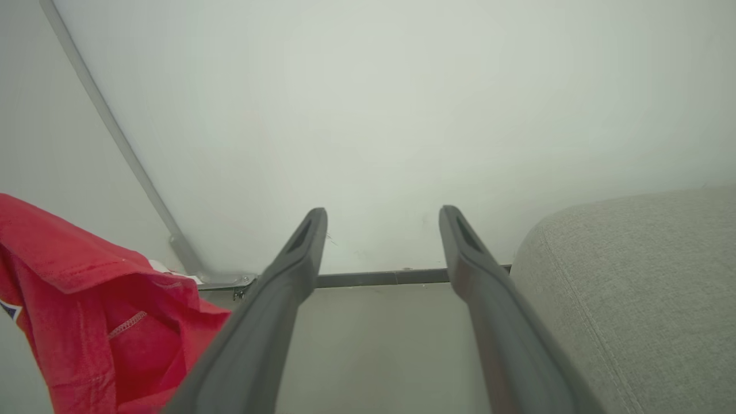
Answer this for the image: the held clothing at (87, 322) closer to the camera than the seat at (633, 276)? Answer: Yes.
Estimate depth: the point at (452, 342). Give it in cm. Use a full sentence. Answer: The depth of the point at (452, 342) is 61.5 centimetres.
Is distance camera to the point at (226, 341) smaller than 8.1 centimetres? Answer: Yes.
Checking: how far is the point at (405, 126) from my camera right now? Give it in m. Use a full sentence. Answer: The distance between the lens and the point at (405, 126) is 0.588 metres.
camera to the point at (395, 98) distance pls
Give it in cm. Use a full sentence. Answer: The depth of the point at (395, 98) is 56.4 centimetres.
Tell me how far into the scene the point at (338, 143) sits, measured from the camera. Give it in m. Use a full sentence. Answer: The distance from the camera to the point at (338, 143) is 0.637 metres.
